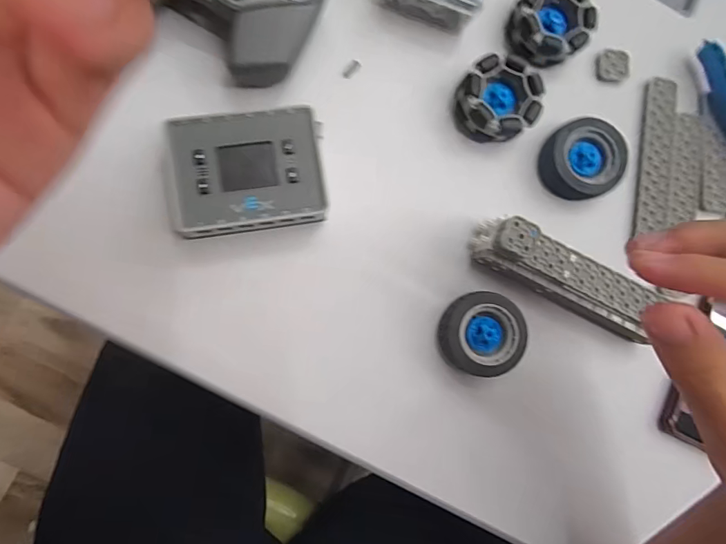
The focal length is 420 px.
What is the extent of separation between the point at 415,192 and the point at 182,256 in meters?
0.18

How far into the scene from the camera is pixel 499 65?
12.92 inches

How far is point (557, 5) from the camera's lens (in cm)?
34.7

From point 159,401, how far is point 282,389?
267 millimetres

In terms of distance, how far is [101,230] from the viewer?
0.889 feet

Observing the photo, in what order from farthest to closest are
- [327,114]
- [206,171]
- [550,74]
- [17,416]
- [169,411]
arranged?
[17,416]
[169,411]
[550,74]
[327,114]
[206,171]

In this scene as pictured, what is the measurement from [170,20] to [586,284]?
0.35m

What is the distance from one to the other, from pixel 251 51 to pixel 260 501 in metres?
0.52

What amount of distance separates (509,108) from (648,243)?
0.18 meters

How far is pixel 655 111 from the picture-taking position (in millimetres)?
370

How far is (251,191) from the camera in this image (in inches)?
10.80

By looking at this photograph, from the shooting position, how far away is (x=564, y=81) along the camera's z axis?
36.3cm

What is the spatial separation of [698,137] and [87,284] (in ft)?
1.59

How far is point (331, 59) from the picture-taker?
32.1 cm

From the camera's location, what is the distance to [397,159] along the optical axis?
0.33 meters

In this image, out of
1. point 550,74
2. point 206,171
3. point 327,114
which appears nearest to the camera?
point 206,171

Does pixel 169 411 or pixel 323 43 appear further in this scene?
pixel 169 411

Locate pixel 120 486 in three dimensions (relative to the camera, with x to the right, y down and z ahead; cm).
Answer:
(-27.2, 24.0, 45.0)

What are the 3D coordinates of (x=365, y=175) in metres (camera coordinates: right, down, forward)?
(0.001, -0.073, 0.322)

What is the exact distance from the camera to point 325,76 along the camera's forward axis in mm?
320

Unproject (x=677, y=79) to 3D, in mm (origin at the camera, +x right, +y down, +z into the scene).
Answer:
(258, -160, 379)

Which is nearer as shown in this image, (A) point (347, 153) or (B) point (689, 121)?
(A) point (347, 153)
